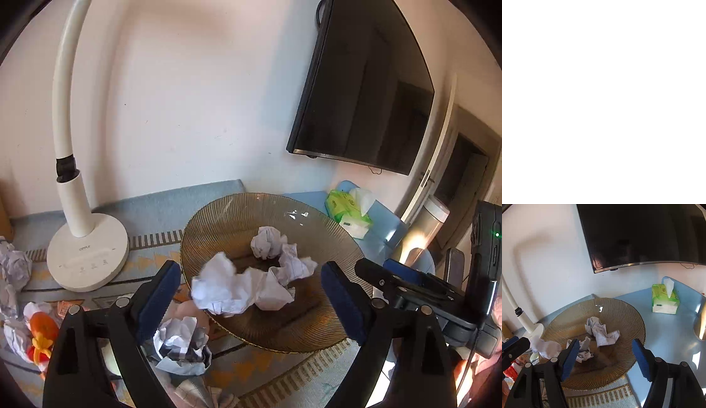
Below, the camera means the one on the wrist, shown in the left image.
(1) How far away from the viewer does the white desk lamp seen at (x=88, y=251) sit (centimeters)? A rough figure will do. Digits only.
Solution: 21
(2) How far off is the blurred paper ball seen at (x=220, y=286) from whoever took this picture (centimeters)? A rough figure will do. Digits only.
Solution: 14
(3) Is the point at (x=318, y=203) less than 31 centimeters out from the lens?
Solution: No
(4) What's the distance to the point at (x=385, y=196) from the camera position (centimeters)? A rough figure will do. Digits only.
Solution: 102
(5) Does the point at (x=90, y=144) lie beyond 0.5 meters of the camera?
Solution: No
